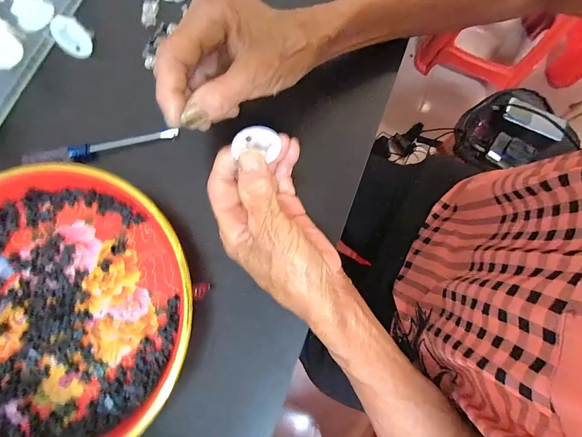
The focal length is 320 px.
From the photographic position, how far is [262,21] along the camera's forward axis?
0.666 feet

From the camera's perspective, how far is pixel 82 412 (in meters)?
0.233

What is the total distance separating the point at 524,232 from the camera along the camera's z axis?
258mm

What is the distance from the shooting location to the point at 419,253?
0.380m

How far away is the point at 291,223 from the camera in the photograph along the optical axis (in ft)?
0.653

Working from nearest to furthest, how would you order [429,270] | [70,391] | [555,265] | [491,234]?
[555,265] → [70,391] → [491,234] → [429,270]

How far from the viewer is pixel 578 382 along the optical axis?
0.160 metres

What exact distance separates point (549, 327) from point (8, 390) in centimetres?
36.9

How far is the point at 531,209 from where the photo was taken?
259mm

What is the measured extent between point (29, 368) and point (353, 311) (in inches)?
9.66

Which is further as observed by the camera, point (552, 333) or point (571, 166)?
point (571, 166)

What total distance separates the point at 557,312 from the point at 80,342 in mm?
322

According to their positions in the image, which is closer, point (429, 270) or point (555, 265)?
point (555, 265)

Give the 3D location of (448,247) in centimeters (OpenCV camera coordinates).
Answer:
(17.7, 3.3, 35.6)

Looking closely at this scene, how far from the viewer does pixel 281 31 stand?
207mm

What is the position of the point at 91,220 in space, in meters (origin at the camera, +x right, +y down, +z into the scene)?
(-0.166, 0.002, 0.263)

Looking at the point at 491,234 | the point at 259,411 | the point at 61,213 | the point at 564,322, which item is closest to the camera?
the point at 564,322

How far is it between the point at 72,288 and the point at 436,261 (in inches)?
13.92

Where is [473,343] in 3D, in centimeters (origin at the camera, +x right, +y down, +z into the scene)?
(13.5, 9.3, 23.4)

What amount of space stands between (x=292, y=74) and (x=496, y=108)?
2.241 ft

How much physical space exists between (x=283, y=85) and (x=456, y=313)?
0.768 ft

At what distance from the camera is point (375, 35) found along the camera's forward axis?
0.831 feet

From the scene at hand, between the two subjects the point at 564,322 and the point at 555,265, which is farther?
the point at 555,265
